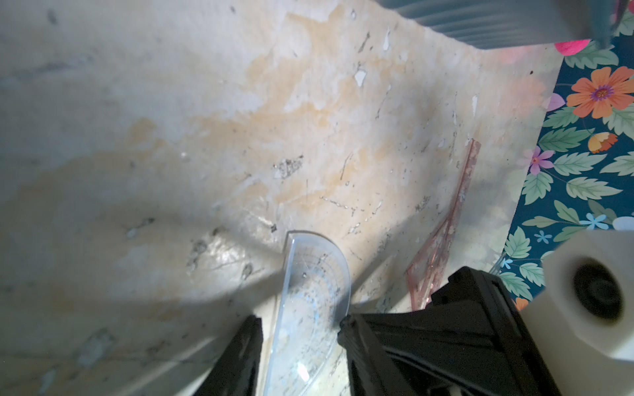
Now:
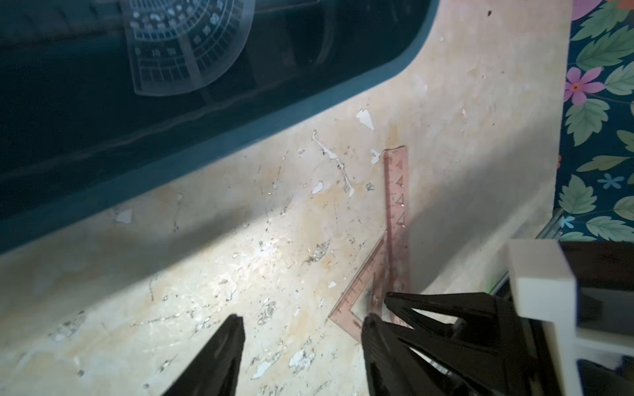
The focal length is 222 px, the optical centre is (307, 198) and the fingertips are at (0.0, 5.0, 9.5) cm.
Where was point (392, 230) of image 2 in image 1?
[457, 201]
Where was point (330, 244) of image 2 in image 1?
[429, 200]
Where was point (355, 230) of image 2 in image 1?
[441, 198]
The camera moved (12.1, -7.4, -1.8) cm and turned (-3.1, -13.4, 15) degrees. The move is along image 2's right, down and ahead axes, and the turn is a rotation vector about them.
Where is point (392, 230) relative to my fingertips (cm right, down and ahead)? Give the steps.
In image 1: (457, 201)
Lens distortion: small
Corrected for the turn = (457, 201) rotated by (3.1, 13.4, -15) degrees = (542, 133)
Parallax in x = 542 - 392 = 150 px
Pixels from centre = 542 - 307 = 235 px
Depth = (focal length * move right - pixels from centre * move ahead) / parallax = (222 * 12.1 - 235 * (-1.8)) / 150 = (2686.2 - (-423)) / 150 = 3109.2 / 150 = 20.7 cm
Right of the camera ~ 8.0 cm
Down from the camera ~ 2.7 cm
From the fingertips = (right, down, depth) - fingertips = (8.0, 2.7, 20.7) - (0.0, 5.0, 9.5) = (8.0, -2.3, 11.2) cm
Between the fingers? no
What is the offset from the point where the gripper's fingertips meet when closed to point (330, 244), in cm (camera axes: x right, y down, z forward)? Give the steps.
In image 1: (429, 200)
Lens distortion: small
Corrected for the turn = (429, 200) rotated by (3.1, 13.4, -15) degrees = (502, 142)
Parallax in x = 502 - 330 = 172 px
Pixels from centre = 502 - 307 = 195 px
Depth = (focal length * move right - pixels from centre * move ahead) / parallax = (222 * 12.1 - 195 * (-1.8)) / 172 = (2686.2 - (-351)) / 172 = 3037.2 / 172 = 17.7 cm
Right of the camera ~ 1.8 cm
Down from the camera ~ 3.4 cm
From the fingertips = (right, down, depth) - fingertips = (1.8, 3.4, 17.7) - (0.0, 5.0, 9.5) = (1.8, -1.6, 8.2) cm
Between the fingers? no
